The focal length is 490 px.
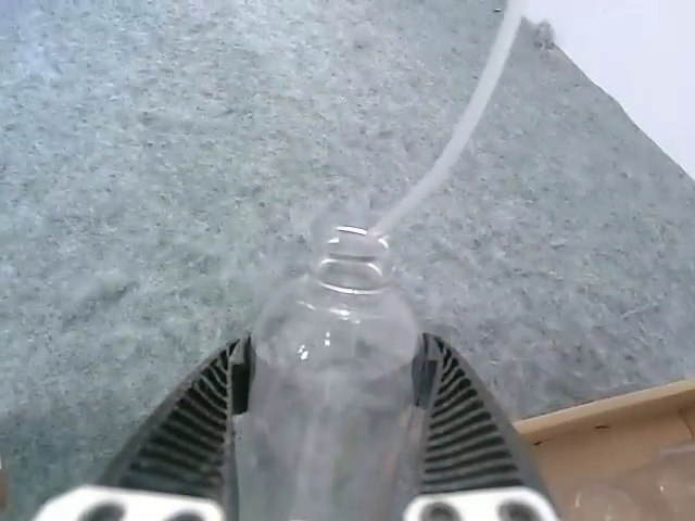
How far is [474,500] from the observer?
0.079 meters

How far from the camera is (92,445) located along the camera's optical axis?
0.211 m

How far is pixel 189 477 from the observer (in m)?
0.082

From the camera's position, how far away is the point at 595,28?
18.73 inches

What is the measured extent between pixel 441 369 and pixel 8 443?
0.196m

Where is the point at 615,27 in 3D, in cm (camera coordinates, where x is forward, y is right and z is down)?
(46.2, 24.3, -22.0)

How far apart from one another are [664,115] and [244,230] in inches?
15.83

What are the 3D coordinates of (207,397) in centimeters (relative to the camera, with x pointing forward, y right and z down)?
(10.1, -3.1, 2.8)

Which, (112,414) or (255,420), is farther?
(112,414)

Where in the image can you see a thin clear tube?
(456, 140)

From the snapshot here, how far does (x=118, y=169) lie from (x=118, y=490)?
0.252 meters

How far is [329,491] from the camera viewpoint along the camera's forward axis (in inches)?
5.04

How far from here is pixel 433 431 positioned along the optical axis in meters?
0.095

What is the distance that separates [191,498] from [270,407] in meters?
0.047

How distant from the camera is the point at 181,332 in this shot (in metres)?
0.245

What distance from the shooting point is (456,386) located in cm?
10.7

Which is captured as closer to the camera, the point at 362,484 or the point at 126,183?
the point at 362,484
